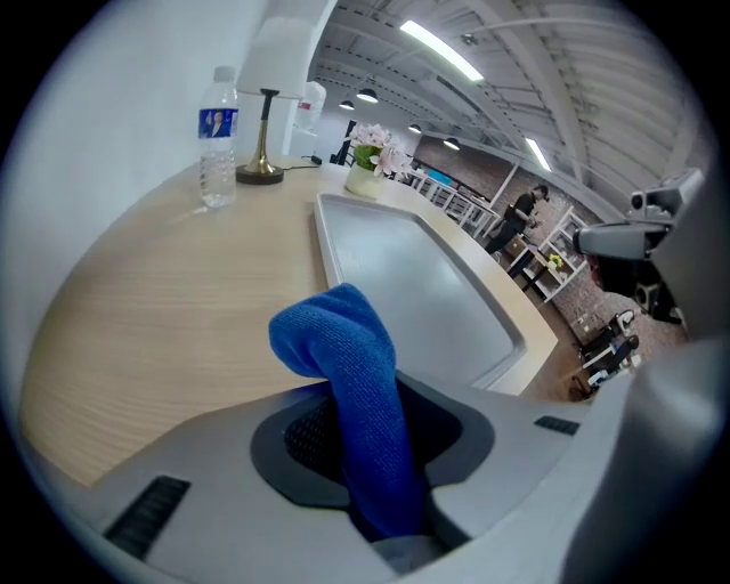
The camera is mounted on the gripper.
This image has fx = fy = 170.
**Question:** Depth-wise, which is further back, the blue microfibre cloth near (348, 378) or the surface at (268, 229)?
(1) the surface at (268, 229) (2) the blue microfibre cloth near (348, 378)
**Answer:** (1) the surface at (268, 229)

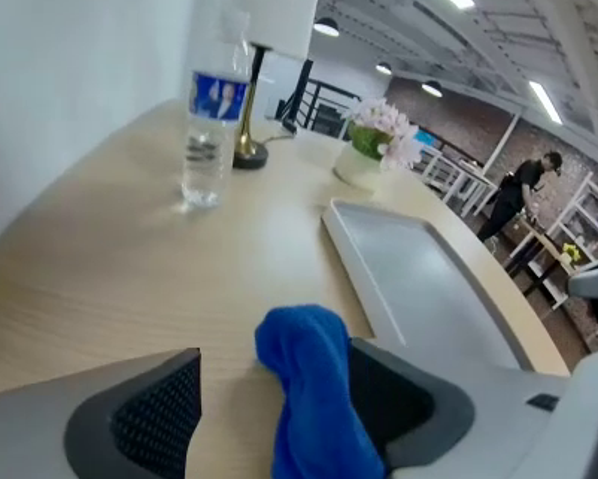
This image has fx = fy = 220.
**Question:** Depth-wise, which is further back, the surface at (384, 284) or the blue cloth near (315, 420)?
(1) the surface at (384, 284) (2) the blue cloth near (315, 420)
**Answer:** (1) the surface at (384, 284)

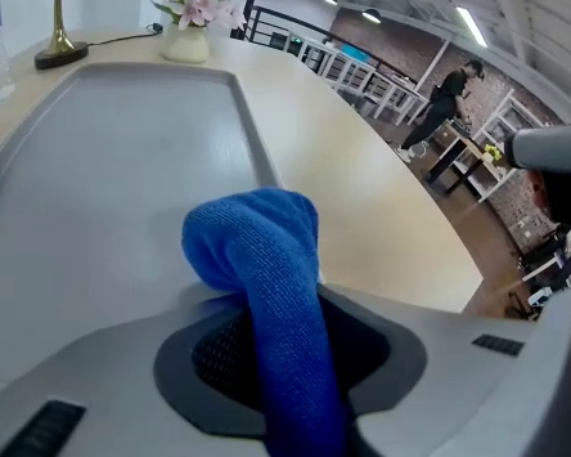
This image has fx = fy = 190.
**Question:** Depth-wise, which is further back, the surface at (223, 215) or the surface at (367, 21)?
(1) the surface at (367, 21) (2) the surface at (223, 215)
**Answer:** (1) the surface at (367, 21)

